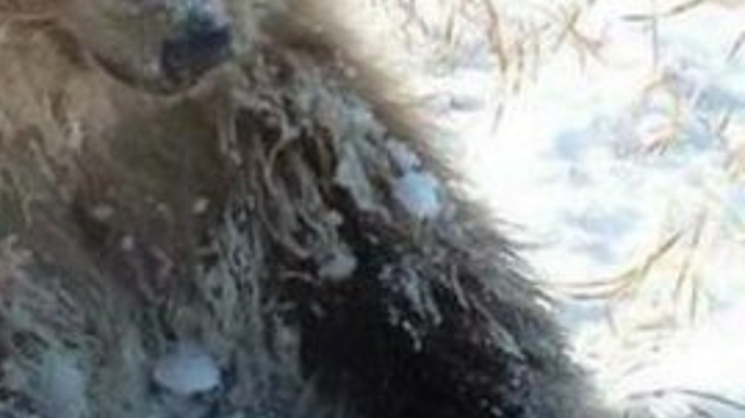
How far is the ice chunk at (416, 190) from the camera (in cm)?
363.7
